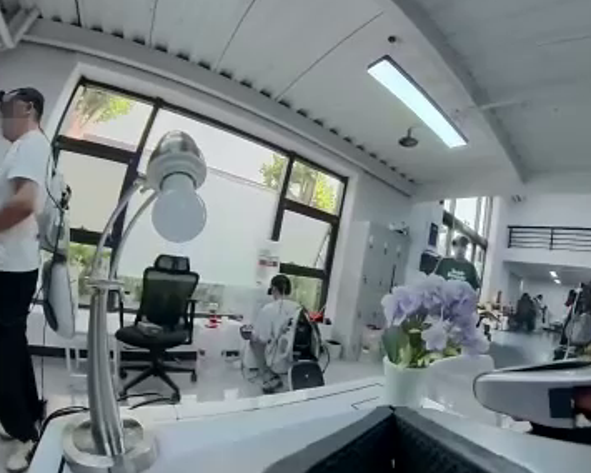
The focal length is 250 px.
<question>Where along the depth axis is the surface at x=312, y=84, counting from the camera (m)? Tell me briefly.</question>
<answer>From the viewpoint of this photo, the surface at x=312, y=84 is 2.50 m away.</answer>
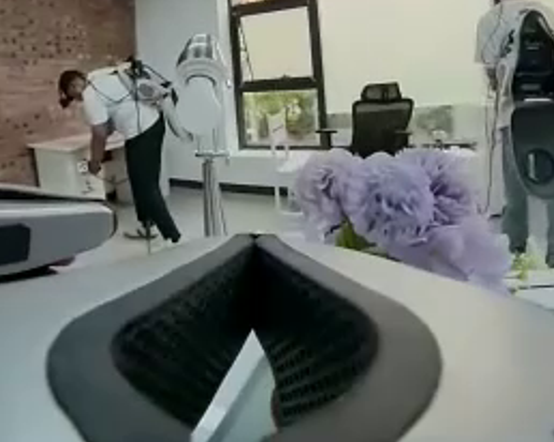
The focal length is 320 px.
<question>Where along the depth axis is the surface at x=370, y=9, counting from the camera (m)? Tell me briefly.</question>
<answer>From the viewpoint of this photo, the surface at x=370, y=9 is 2.46 m away.</answer>
